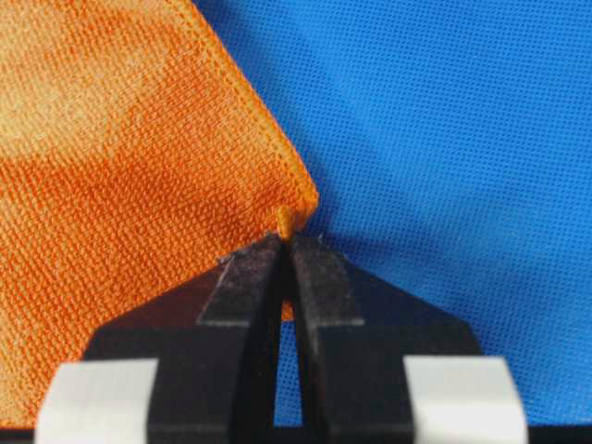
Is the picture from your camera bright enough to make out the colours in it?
Yes, the scene is well lit and the colours show up vividly.
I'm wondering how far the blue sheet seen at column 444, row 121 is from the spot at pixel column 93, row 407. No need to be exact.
0.13 meters
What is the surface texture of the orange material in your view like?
It has a fine, bumpy woven texture.
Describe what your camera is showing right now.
An orange cloth lies over a blue fabric surface, with one of its corners near the middle of the view. My dark gripper fingers, with white parts at their outer sides, reach in from the bottom and meet at that corner.
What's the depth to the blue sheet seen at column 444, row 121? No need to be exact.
0.18 meters
